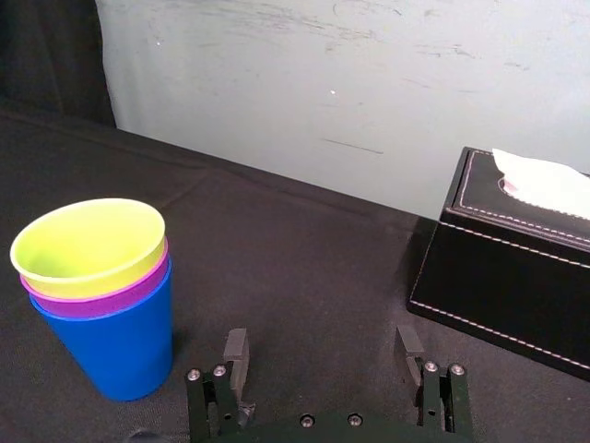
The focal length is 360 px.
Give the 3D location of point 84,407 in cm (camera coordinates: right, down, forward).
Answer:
(-12.2, 10.3, 20.5)

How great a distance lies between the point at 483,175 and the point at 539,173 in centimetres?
3.6

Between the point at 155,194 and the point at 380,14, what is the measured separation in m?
0.428

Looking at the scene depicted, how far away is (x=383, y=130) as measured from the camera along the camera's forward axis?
631mm

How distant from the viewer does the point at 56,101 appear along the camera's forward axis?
760mm

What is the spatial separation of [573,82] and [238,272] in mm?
510

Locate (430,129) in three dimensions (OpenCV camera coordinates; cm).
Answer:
(21.6, -16.0, 59.4)

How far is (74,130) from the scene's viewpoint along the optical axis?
1.717 feet

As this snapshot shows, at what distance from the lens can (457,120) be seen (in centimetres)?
56.9

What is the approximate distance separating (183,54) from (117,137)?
0.316 metres

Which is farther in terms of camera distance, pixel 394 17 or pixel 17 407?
pixel 394 17

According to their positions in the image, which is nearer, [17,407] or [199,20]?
[17,407]

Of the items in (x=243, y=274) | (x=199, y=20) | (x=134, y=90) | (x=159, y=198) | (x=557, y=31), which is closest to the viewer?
(x=243, y=274)

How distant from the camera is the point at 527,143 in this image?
540mm

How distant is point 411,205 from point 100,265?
0.578 metres

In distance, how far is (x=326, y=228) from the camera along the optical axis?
1.214ft

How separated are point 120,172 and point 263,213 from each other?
19.1 cm

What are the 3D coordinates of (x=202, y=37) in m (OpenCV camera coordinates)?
(-0.187, -0.369, 0.701)

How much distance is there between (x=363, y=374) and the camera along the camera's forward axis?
23.7cm

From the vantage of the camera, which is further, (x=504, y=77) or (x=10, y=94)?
(x=10, y=94)

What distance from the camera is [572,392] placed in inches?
9.29

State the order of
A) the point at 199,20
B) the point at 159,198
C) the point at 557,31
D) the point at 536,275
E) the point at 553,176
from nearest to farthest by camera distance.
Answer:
the point at 536,275
the point at 553,176
the point at 159,198
the point at 557,31
the point at 199,20

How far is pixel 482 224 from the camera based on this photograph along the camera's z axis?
22.3 centimetres
